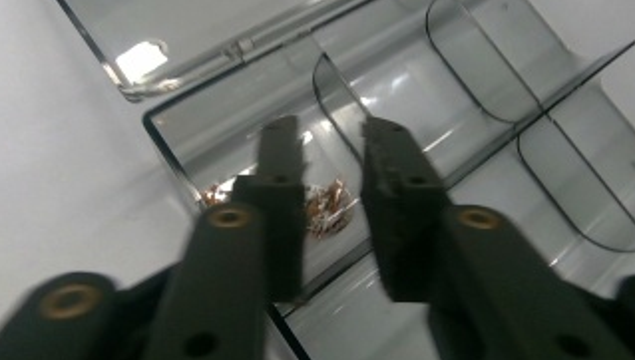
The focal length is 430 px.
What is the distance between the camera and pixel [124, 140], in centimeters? 14.5 cm
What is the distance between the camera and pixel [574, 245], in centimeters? 17.6 cm
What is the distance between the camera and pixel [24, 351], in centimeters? 5.0 cm
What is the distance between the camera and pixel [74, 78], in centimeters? 14.7 cm
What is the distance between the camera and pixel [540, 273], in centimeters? 6.3 cm
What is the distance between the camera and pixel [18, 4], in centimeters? 14.9 cm
